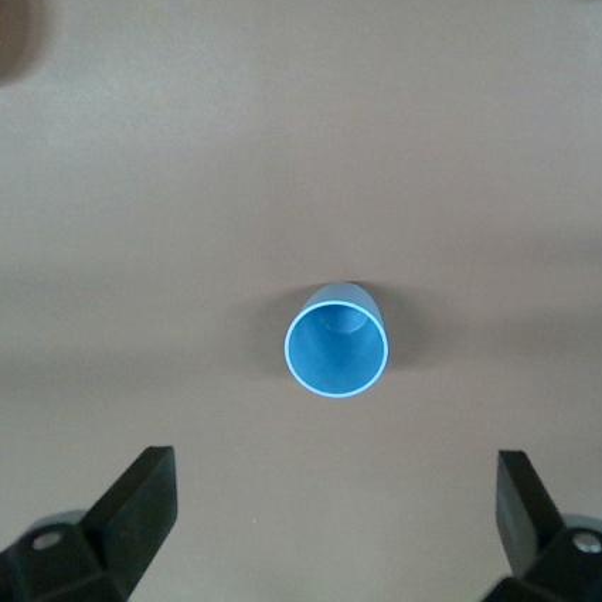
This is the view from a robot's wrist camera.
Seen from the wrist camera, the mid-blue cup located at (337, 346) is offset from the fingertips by 2 centimetres left.
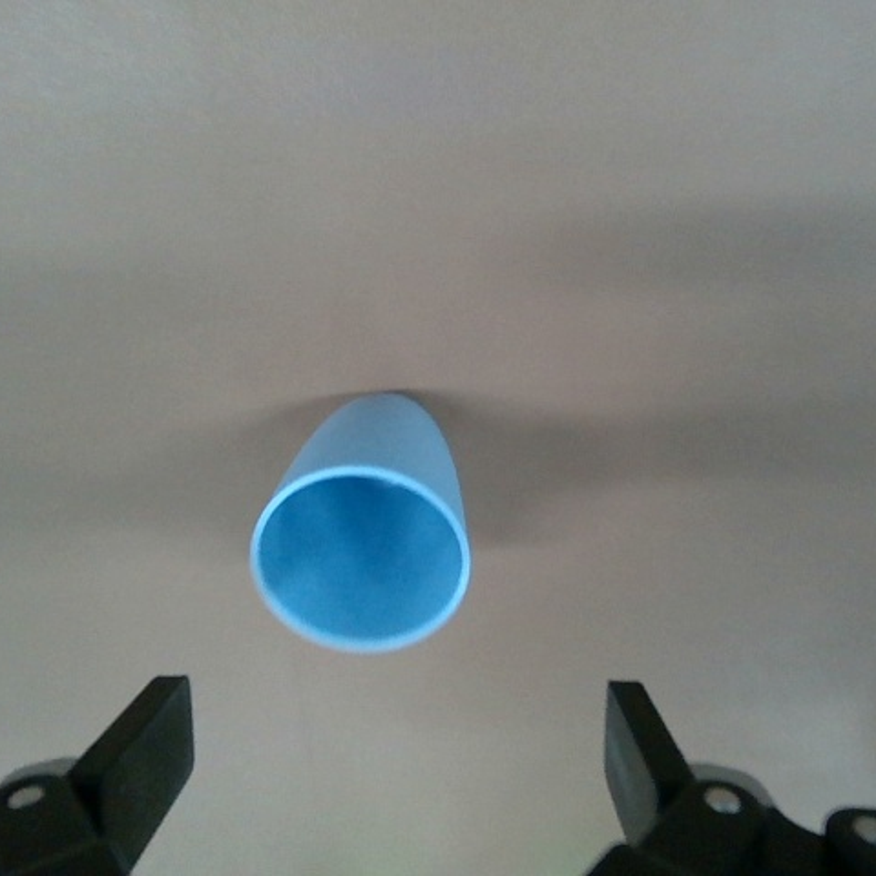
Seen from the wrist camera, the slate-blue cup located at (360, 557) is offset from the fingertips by 3 centimetres left.
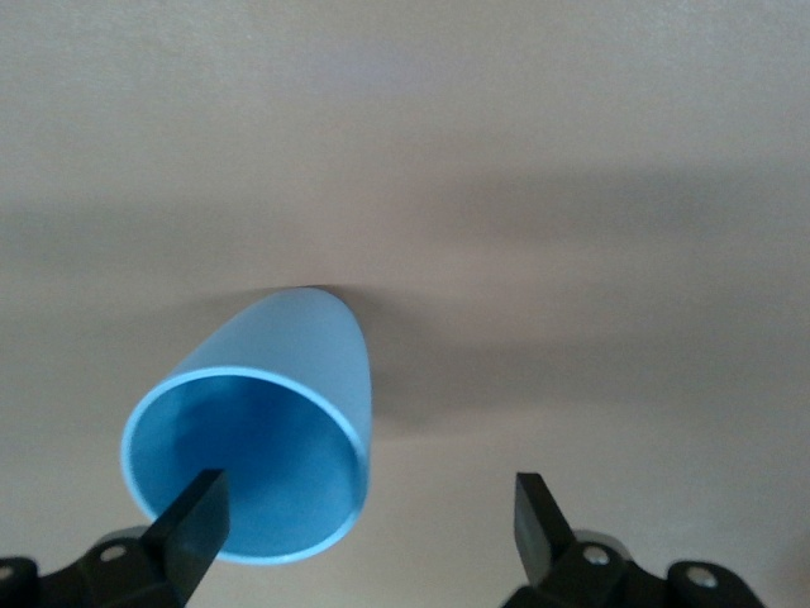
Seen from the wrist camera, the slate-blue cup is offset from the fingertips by 6 centimetres left.
